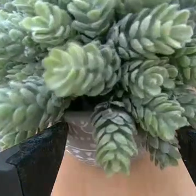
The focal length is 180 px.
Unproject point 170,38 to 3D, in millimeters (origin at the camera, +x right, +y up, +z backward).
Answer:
(31, 25, -73)

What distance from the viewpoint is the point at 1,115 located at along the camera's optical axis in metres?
0.078

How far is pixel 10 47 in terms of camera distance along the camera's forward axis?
3.81 inches

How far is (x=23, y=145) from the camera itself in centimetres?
7.4

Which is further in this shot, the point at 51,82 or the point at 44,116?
the point at 44,116

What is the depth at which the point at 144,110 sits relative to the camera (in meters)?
0.090

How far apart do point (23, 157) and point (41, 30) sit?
0.054m

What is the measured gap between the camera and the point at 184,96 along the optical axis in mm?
97

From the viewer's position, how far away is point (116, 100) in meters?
0.097

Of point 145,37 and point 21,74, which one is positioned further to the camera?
point 21,74

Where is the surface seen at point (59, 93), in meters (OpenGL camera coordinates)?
(-0.015, 0.002, -0.070)

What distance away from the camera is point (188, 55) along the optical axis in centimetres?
9.3

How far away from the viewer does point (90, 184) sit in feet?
0.926

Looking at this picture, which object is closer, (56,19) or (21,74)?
(56,19)

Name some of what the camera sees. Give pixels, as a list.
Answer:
- pot (80, 144)

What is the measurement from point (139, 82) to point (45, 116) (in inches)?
1.97

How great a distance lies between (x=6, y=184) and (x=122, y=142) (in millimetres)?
50

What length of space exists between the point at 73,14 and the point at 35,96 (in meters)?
0.042
